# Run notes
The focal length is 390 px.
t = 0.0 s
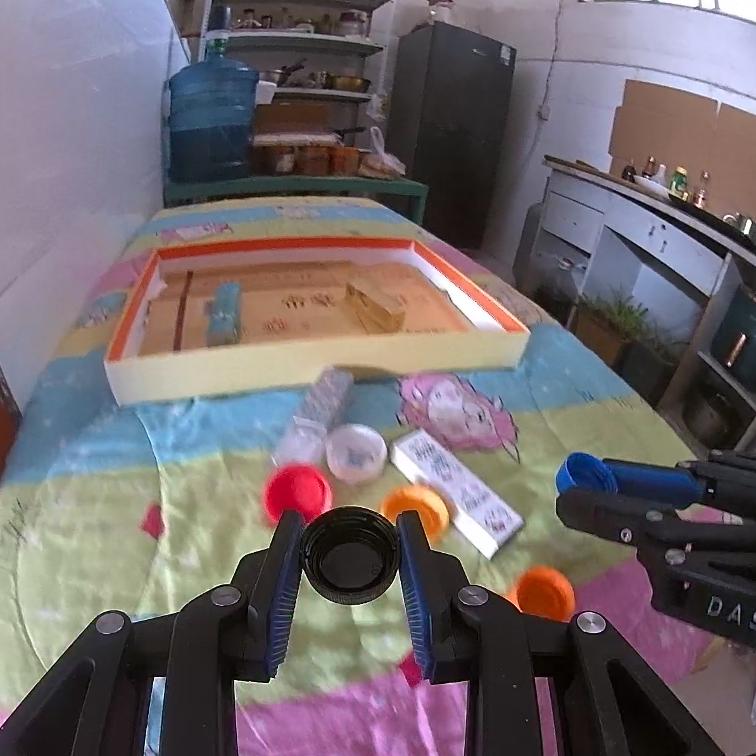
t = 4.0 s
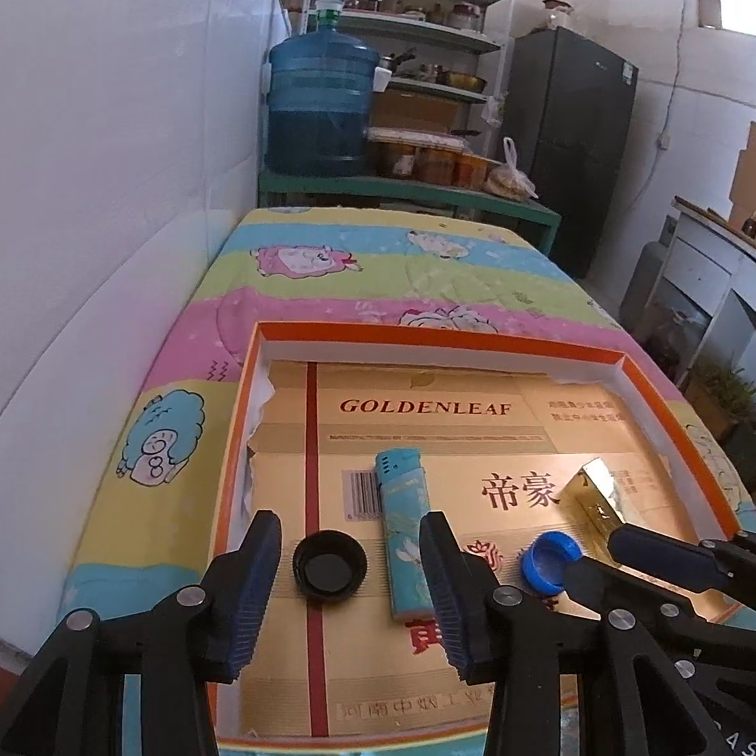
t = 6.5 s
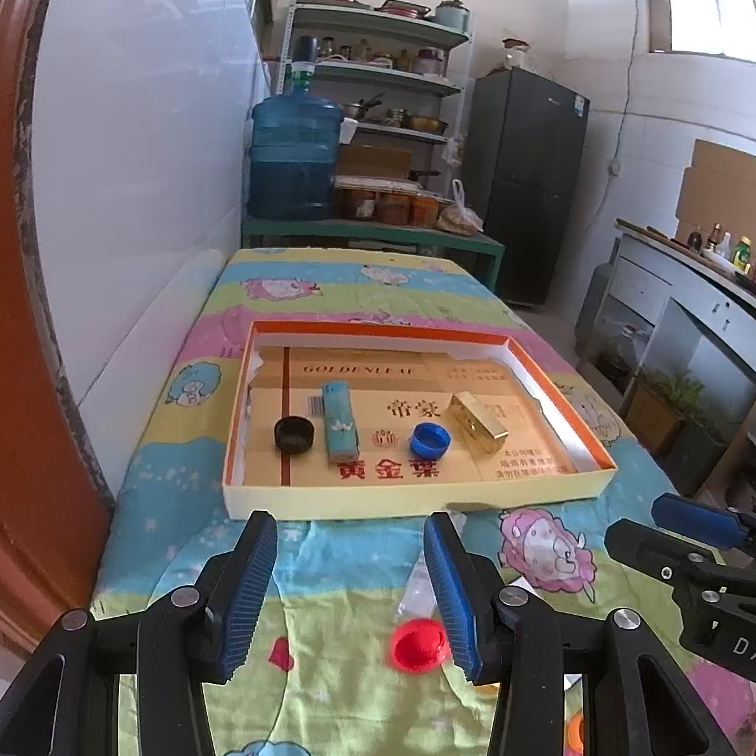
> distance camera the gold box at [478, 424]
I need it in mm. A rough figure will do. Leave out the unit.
319
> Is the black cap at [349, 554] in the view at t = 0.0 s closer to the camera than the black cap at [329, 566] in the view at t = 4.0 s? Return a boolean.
true
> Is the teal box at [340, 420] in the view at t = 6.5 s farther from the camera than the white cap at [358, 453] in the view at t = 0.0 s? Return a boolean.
true
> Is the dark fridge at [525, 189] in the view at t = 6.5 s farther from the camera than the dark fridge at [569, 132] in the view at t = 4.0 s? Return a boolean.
true
